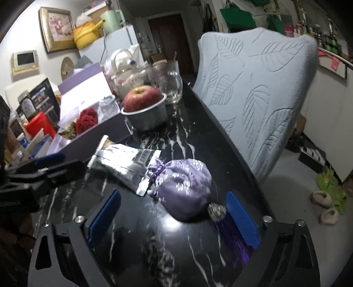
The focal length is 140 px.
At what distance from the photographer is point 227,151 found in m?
0.193

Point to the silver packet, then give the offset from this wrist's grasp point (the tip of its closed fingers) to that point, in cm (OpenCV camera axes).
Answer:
[125, 161], offset (-6.6, -2.2, 4.9)

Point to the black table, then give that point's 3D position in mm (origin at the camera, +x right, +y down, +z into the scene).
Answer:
(181,249), at (8, 99, 110)

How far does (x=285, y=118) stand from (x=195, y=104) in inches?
8.46

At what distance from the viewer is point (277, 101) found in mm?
197

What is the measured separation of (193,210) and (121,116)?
221mm

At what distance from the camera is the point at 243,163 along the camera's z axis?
6.77 inches

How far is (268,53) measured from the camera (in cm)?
19.4

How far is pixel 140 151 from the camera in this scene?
0.622 feet

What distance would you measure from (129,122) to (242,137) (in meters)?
0.276

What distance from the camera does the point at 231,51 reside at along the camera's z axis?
0.311 meters

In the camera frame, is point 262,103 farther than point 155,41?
No

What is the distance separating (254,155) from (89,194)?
34.6 cm

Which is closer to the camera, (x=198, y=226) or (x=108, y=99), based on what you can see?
(x=198, y=226)

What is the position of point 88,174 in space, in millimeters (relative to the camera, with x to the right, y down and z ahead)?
(-164, 46, 223)

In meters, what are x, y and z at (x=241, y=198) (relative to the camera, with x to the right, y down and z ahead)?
(0.053, 0.037, 0.092)

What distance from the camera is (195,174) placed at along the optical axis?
12.0 cm

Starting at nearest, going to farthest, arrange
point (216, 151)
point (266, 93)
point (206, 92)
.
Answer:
1. point (216, 151)
2. point (266, 93)
3. point (206, 92)

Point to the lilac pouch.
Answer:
[185, 190]

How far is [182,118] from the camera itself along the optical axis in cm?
28.7
